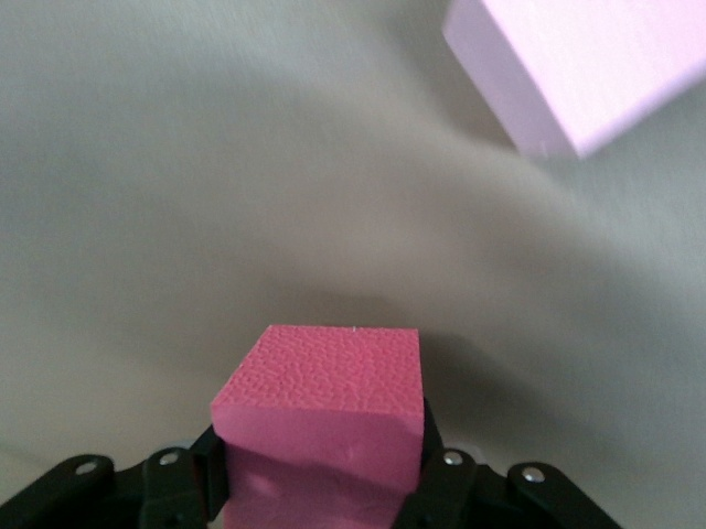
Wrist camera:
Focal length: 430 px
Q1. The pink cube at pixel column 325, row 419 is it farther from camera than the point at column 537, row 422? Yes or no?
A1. no

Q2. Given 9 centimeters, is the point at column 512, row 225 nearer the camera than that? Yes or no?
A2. no

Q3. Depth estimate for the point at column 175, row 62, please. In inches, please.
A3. 7.4 inches

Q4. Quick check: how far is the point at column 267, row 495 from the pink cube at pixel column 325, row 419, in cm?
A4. 3.3 centimeters

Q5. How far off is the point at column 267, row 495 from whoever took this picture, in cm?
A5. 12.6 centimeters

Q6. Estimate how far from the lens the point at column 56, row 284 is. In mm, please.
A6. 225 millimeters

